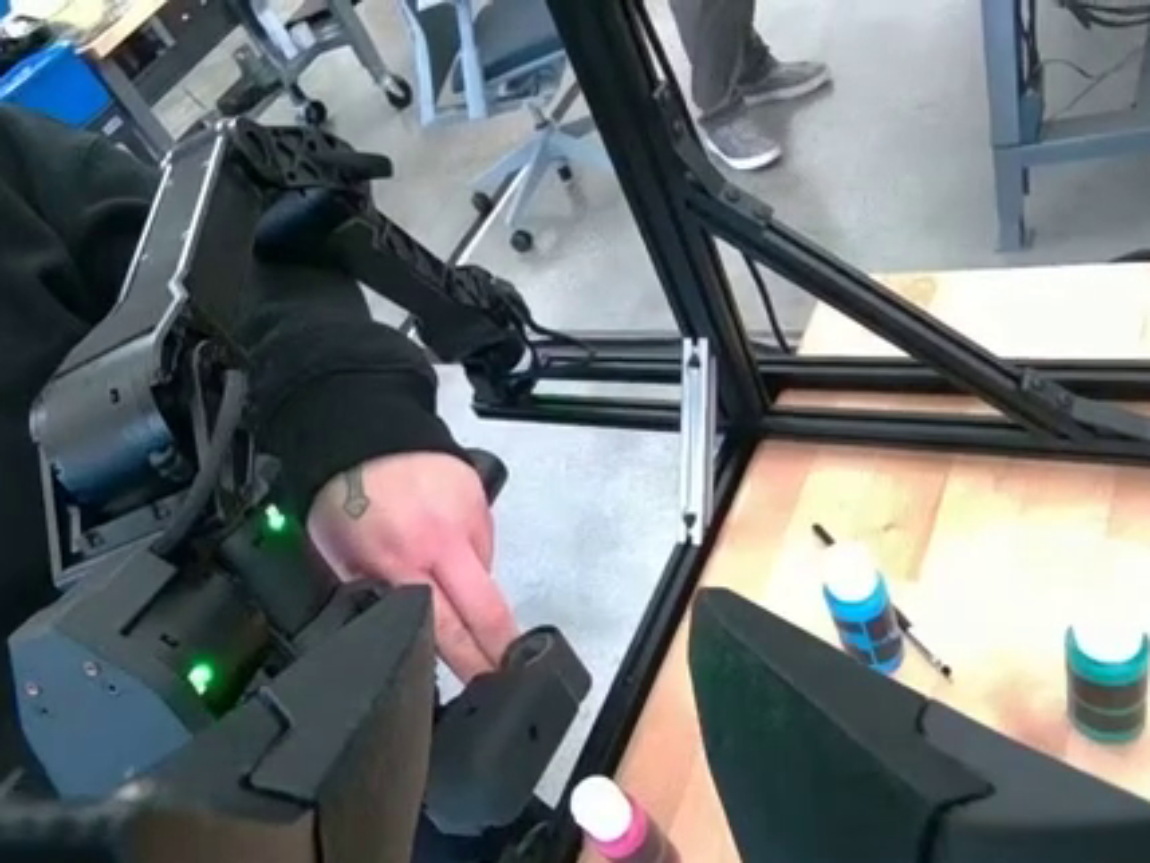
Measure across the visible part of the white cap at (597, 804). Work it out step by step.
True span ≈ 3.4 cm
Opposite edges: (577, 784), (624, 831)
Span in pixels = √((624 − 577)² + (831 − 784)²) = 66 px
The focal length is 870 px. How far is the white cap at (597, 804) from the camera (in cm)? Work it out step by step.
Depth = focal length × true span / span in pixels = 870 × 3.4 / 66 = 44.8 cm
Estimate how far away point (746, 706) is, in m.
0.088
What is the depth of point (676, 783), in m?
0.543
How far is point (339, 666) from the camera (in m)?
0.081
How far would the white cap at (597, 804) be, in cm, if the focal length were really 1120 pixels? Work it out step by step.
Depth = focal length × true span / span in pixels = 1120 × 3.4 / 66 = 57.7 cm
